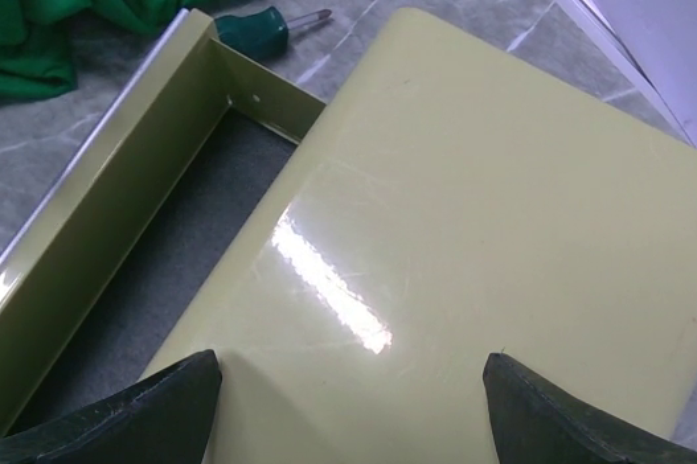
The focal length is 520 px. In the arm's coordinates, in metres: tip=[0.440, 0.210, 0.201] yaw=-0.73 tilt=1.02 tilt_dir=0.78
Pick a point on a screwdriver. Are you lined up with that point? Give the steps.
Screwdriver: at (258, 36)
Going straight down, the gripper lands at: (348, 365)
Gap right in the picture ≈ -0.052 m
Gap up in the picture ≈ 0.218 m
Picture right, in the arm's axes = (cos(yaw), sin(yaw)) = (cos(-0.73), sin(-0.73)) = (0.745, -0.667)
Picture up, in the arm's axes = (-sin(yaw), cos(yaw)) = (0.667, 0.745)
Move = gap right × picture right + gap up × picture up = -0.052 × (0.745, -0.667) + 0.218 × (0.667, 0.745) = (0.107, 0.197) m
New position = tip + move = (0.440, 0.210) + (0.107, 0.197) = (0.547, 0.407) m
Length of the move = √(0.107² + 0.197²) = 0.224 m
Lined up (within 0.02 m)? 0.224 ≥ 0.02, so no
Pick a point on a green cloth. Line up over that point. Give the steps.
Green cloth: at (0, 36)
Going straight down, the gripper lands at: (348, 365)
Gap right in the picture ≈ -0.203 m
Gap up in the picture ≈ 0.200 m
Picture right, in the arm's axes = (cos(yaw), sin(yaw)) = (cos(-0.73), sin(-0.73)) = (0.745, -0.667)
Picture up, in the arm's axes = (-sin(yaw), cos(yaw)) = (0.667, 0.745)
Move = gap right × picture right + gap up × picture up = -0.203 × (0.745, -0.667) + 0.200 × (0.667, 0.745) = (-0.018, 0.284) m
New position = tip + move = (0.440, 0.210) + (-0.018, 0.284) = (0.422, 0.494) m
Length of the move = √((-0.018)² + 0.284²) = 0.285 m
Lined up already (within 0.02 m)? 0.285 ≥ 0.02, so no
